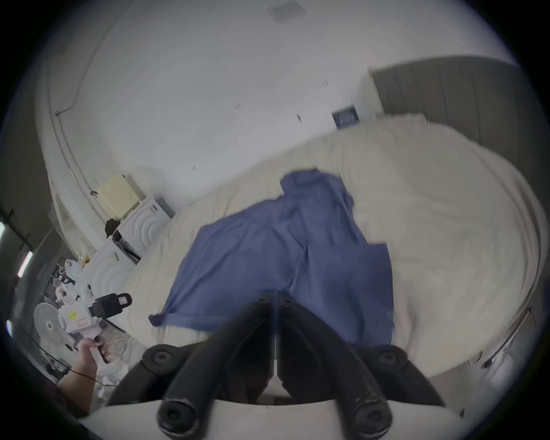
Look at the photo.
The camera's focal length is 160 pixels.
(1) Camera-to-point at 182,336 range? (in cm)
Solution: 30.4
(2) Please tell me the depth of the point at 270,162 as seen from the camera. (in cm)
Solution: 104.0
(3) Please tell me the depth of the point at 316,129 as seen from the camera. (in cm)
Solution: 101.8
(4) Please tell me the depth of the point at 193,167 as seen from the camera. (in cm)
Solution: 130.3
